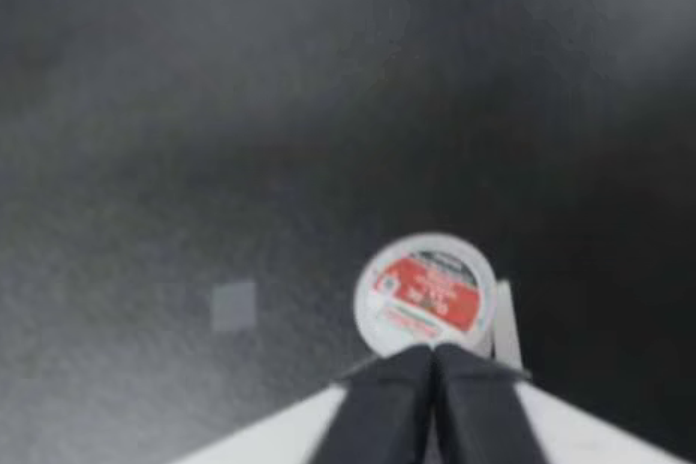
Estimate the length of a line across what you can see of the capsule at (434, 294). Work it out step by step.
Actual size ≈ 4.9 cm
Edges: (355, 293), (496, 295)
Size in pixels = √((496 − 355)² + (295 − 293)²) = 141 px
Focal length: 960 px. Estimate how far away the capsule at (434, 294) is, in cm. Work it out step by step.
Depth = focal length × actual size ÷ size in pixels = 960 × 4.9 ÷ 141 = 33.4 cm
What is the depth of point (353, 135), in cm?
41.0
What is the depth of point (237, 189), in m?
0.409
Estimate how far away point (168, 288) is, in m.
0.395
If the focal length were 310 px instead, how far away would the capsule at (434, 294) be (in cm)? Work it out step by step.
Depth = focal length × actual size ÷ size in pixels = 310 × 4.9 ÷ 141 = 10.8 cm
